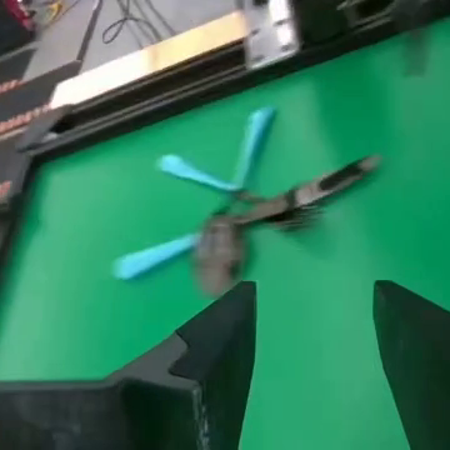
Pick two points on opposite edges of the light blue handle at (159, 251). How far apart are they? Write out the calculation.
True size ≈ 7.8 cm
Opposite edges: (114, 274), (194, 234)
Apparent size = √((194 - 114)² + (274 - 234)²) = 89 px
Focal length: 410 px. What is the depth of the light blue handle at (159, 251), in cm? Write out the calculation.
Depth = focal length × true size / apparent size = 410 × 7.8 / 89 = 35.9 cm
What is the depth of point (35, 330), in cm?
34.1
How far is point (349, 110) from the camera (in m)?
0.354
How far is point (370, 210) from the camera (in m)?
0.291
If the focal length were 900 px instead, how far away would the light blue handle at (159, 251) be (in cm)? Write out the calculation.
Depth = focal length × true size / apparent size = 900 × 7.8 / 89 = 78.9 cm
